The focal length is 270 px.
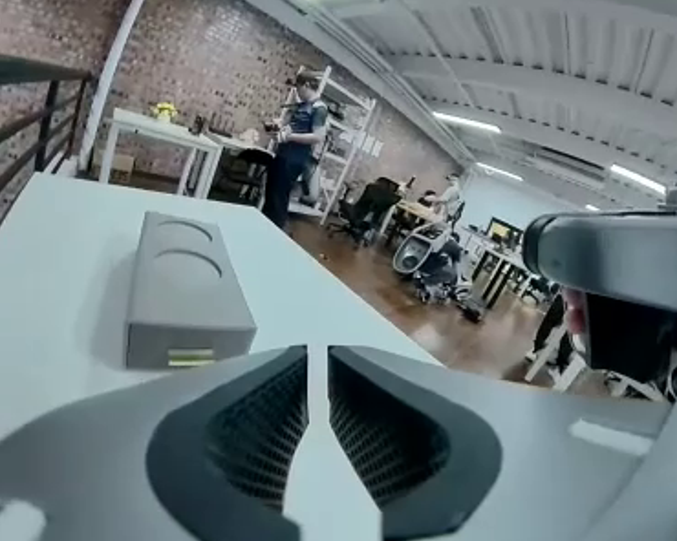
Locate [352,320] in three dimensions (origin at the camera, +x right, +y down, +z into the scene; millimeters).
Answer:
(24, 88, 488)

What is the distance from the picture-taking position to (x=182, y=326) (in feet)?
0.731

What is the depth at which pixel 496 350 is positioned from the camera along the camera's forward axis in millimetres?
2609

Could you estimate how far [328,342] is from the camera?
1.329 feet

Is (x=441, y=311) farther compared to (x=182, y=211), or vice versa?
(x=441, y=311)

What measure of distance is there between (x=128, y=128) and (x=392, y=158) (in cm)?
436.9

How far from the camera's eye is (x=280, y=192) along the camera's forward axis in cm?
243.9

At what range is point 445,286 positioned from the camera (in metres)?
3.296

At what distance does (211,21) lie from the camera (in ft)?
6.705

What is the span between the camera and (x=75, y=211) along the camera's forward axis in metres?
0.363

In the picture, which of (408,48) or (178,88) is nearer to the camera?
(178,88)

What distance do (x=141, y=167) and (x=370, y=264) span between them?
294.0 centimetres

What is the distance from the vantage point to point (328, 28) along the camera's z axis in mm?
2757

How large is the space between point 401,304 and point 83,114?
3.723 m

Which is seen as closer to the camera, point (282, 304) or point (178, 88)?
point (282, 304)

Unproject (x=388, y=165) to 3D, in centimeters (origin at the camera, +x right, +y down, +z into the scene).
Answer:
(96.0, -192.9, 484.5)

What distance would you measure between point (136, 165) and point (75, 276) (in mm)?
3158

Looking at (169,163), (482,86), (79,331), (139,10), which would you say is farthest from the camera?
(482,86)

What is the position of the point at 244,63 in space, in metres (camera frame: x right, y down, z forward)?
(-1.103, -2.420, 2.558)

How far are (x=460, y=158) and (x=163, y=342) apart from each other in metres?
6.289

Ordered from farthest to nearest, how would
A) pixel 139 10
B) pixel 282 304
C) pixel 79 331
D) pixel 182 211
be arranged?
1. pixel 139 10
2. pixel 182 211
3. pixel 282 304
4. pixel 79 331

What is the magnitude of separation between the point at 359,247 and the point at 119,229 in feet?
11.339

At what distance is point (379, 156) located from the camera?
4597mm
